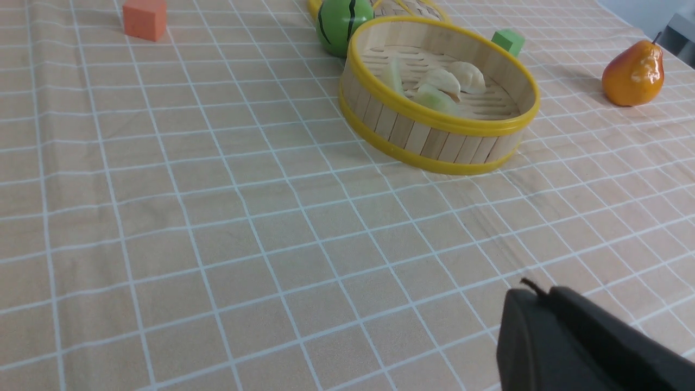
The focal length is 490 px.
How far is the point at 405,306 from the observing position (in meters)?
0.407

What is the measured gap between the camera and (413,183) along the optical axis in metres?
0.508

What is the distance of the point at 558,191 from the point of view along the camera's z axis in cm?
56.9

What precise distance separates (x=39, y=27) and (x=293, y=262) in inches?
15.64

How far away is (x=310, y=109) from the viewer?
0.551 metres

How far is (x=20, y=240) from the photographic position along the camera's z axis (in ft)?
1.167

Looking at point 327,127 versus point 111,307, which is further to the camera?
point 327,127

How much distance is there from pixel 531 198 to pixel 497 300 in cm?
15.8

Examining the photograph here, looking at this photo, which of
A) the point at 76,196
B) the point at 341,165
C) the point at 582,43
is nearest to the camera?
the point at 76,196

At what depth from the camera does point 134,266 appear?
363 mm

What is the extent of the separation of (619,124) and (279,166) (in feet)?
1.725

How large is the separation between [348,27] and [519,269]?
343 mm

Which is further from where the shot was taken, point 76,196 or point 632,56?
point 632,56

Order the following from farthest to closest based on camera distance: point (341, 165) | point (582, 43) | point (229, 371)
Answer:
1. point (582, 43)
2. point (341, 165)
3. point (229, 371)

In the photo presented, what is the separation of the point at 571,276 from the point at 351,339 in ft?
0.809

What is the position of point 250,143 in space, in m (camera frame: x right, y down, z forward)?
(-0.100, -0.059, 0.488)

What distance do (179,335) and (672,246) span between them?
0.530 meters

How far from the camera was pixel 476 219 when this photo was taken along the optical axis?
502 millimetres

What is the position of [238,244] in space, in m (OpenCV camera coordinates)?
(-0.092, 0.034, 0.401)

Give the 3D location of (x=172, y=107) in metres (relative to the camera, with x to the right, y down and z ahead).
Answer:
(-0.180, -0.096, 0.497)

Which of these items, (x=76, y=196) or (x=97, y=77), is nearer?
(x=76, y=196)

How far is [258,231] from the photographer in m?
0.414

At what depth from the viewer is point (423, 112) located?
18.85 inches
